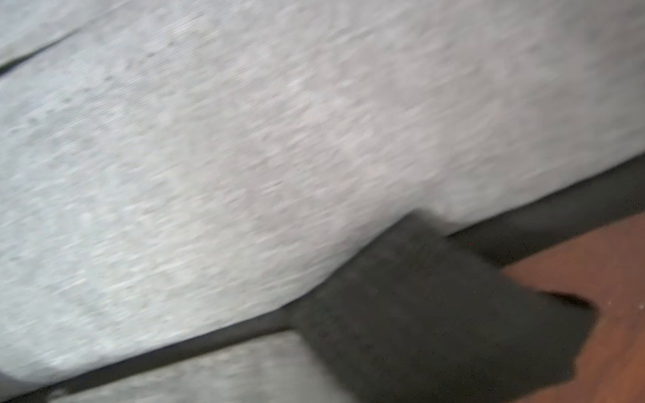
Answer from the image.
Q1. What is the depth value of the surface at (557, 253)?
A1. 8.6 centimetres.

Q2. What is the depth value of the surface at (32, 20)?
A2. 9.5 centimetres.

Q3. What is the depth value of the surface at (21, 340)?
A3. 11.0 centimetres.

Q4. What is the depth value of the surface at (91, 46)?
A4. 9.2 centimetres.

Q5. What is the depth value of the surface at (383, 95)?
A5. 7.9 centimetres.

